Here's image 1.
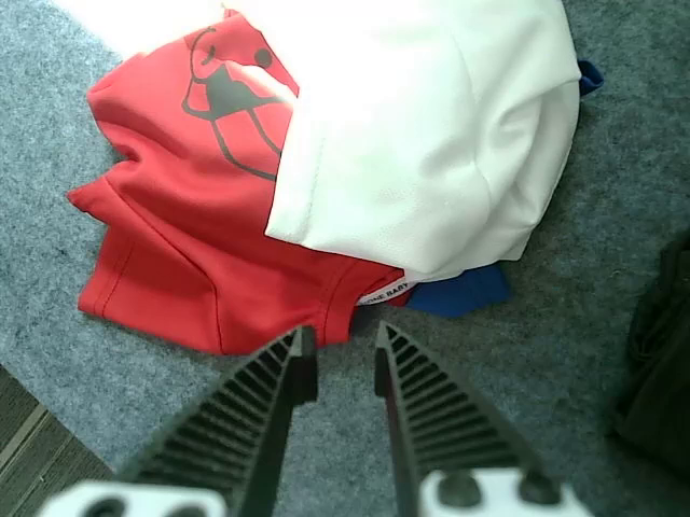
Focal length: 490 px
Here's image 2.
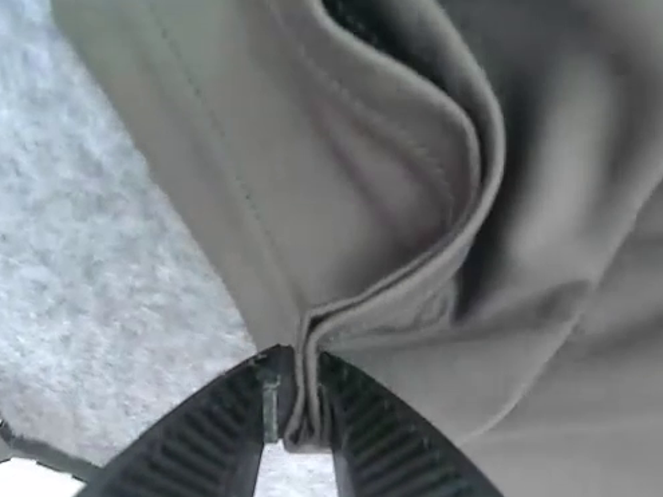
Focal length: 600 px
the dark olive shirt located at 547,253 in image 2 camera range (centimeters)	12.2
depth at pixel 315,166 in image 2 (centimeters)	12.4
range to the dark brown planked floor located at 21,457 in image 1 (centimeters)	100.6
